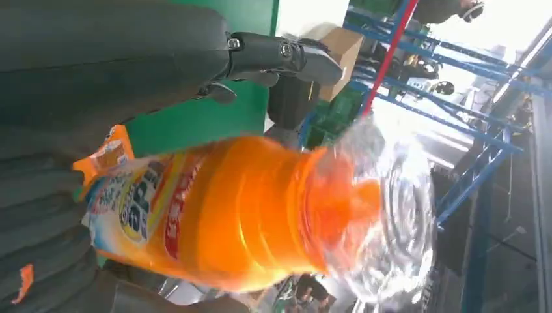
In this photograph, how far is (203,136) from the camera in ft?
2.271

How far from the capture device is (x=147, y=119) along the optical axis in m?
0.521

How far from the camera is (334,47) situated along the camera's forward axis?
1.035 meters

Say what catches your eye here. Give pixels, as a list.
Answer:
- bottle (228, 208)
